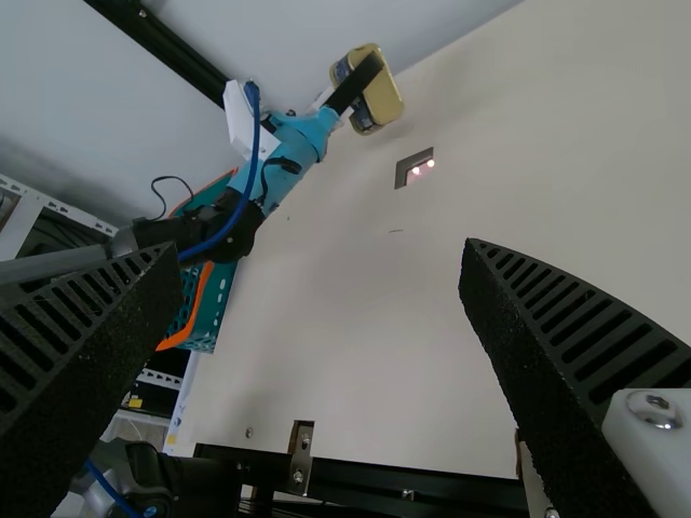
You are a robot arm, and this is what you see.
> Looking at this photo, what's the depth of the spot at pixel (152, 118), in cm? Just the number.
98.3
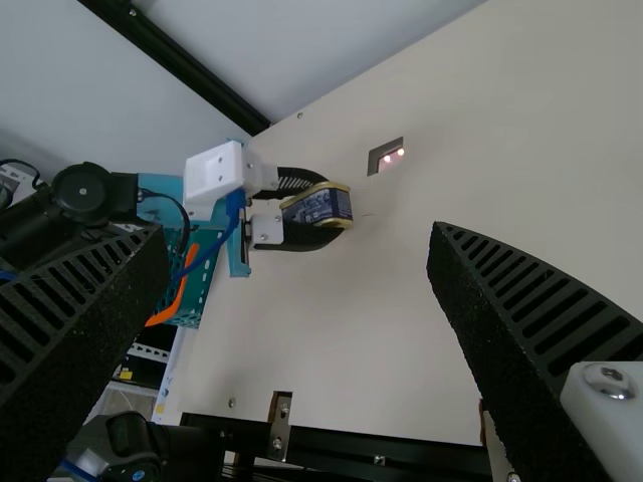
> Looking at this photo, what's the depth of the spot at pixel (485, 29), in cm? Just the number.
56.3
